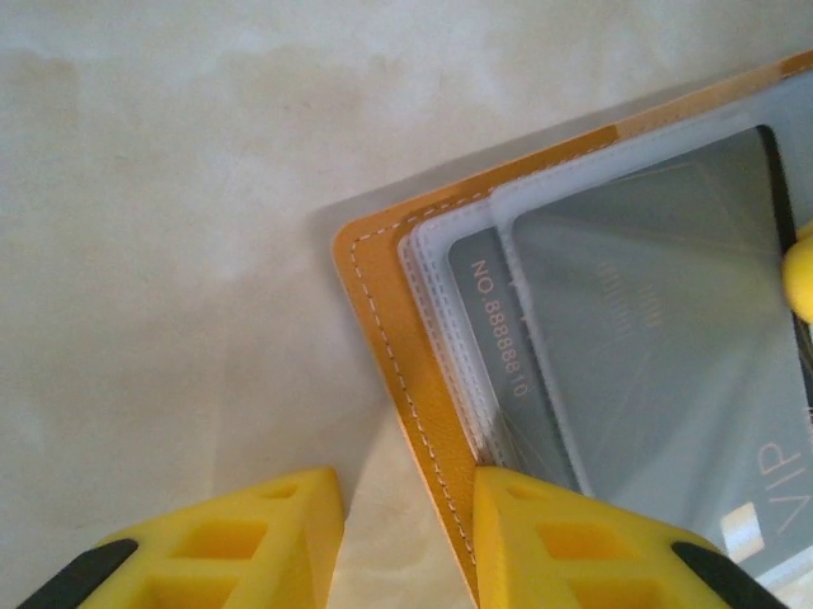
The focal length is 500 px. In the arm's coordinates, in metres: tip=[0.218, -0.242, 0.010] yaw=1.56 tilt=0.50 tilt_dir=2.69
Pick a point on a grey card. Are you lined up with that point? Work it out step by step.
Grey card: pixel (502, 336)
Going straight down, the gripper lands at: (400, 488)
Gap right in the picture ≈ 0.018 m
Gap up in the picture ≈ 0.029 m
Picture right, in the arm's axes = (cos(yaw), sin(yaw)) = (cos(1.56), sin(1.56)) = (0.011, 1.000)
Picture up, in the arm's axes = (-sin(yaw), cos(yaw)) = (-1.000, 0.011)
Move = gap right × picture right + gap up × picture up = 0.018 × (0.011, 1.000) + 0.029 × (-1.000, 0.011) = (-0.029, 0.018) m
Target = tip + move = (0.218, -0.242) + (-0.029, 0.018) = (0.189, -0.224) m
Distance to move = √((-0.029)² + 0.018²) = 0.034 m
Lined up (within 0.02 m)? 0.034 ≥ 0.02, so no
